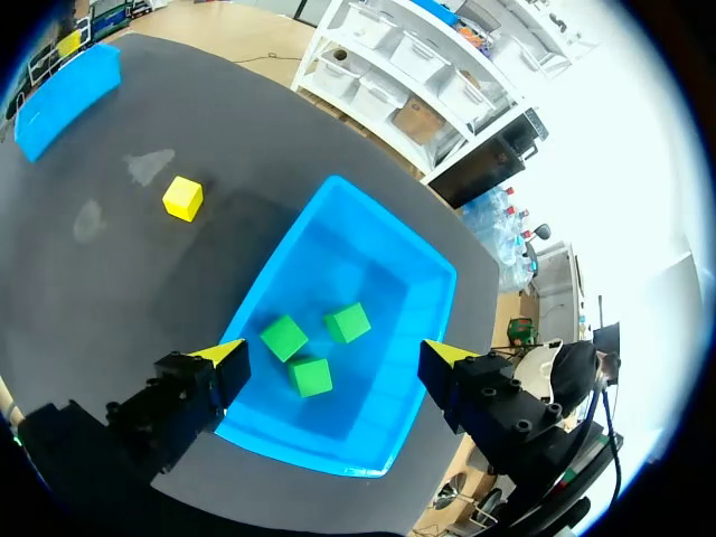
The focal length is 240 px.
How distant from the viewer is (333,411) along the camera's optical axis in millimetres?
205

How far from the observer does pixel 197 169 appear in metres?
0.218

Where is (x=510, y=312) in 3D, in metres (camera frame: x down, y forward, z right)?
(0.414, 1.532, 1.344)

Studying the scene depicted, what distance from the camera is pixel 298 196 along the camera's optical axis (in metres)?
0.264

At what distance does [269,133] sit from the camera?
0.272m

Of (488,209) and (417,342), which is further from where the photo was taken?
(488,209)

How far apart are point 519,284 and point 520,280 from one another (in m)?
0.036

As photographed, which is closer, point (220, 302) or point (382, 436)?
point (382, 436)

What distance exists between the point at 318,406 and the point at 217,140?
325 millimetres

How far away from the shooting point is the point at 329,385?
0.181 meters

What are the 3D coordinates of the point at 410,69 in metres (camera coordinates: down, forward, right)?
(-1.013, 0.908, 0.349)

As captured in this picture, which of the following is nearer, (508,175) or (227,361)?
(227,361)

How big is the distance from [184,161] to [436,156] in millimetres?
1610

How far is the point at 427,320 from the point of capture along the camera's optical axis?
0.226 meters

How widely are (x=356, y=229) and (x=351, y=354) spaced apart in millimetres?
129

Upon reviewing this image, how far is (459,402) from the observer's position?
0.214 ft

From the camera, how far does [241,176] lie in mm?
240
